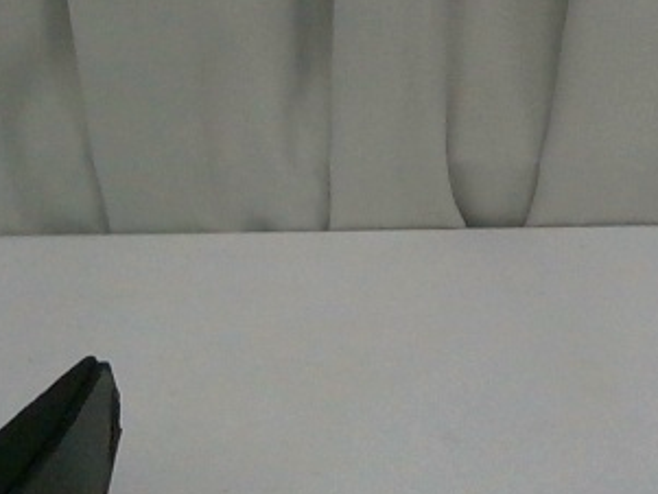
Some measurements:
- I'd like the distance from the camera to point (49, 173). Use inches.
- 22.0in.
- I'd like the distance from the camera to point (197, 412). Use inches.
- 18.0in.
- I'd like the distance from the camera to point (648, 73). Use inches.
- 18.3in.
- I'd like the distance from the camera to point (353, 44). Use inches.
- 18.3in.
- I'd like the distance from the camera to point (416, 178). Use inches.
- 21.2in.
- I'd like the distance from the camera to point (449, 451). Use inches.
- 16.8in.
